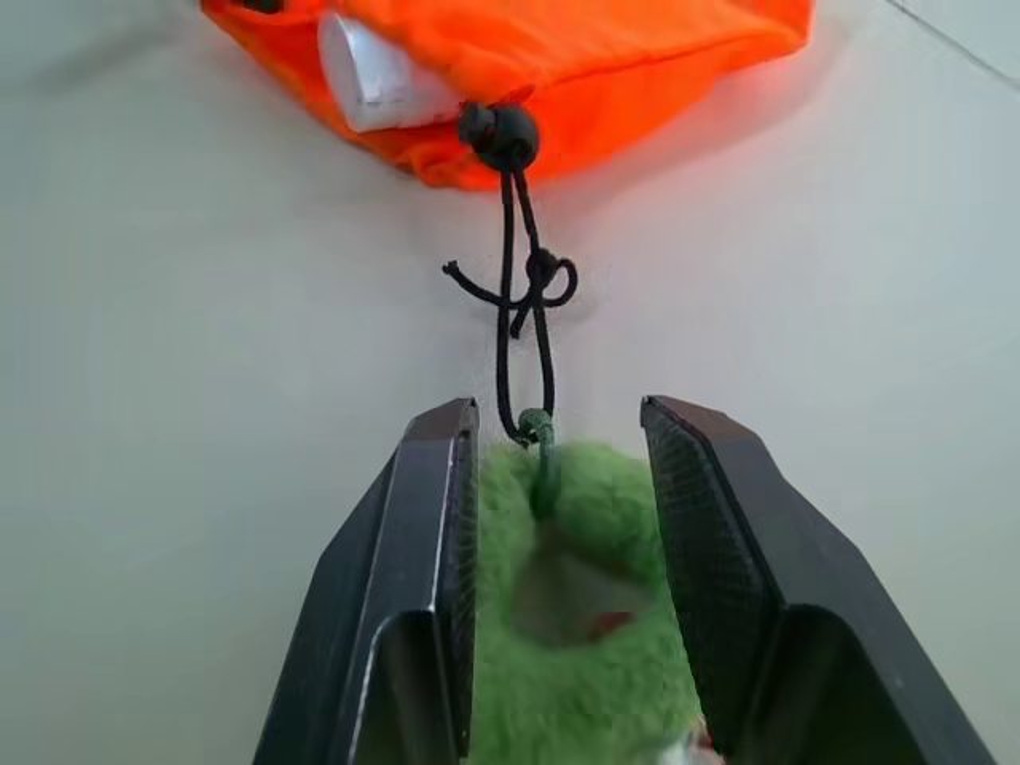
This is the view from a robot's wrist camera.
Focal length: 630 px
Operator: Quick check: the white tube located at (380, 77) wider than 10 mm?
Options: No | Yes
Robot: Yes
